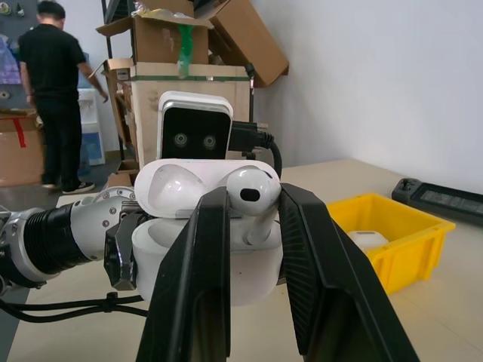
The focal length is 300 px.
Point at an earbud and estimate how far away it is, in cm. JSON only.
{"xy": [253, 192], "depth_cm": 9.4}
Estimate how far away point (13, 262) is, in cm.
22.5
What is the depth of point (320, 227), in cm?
7.0
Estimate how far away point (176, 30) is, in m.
1.02
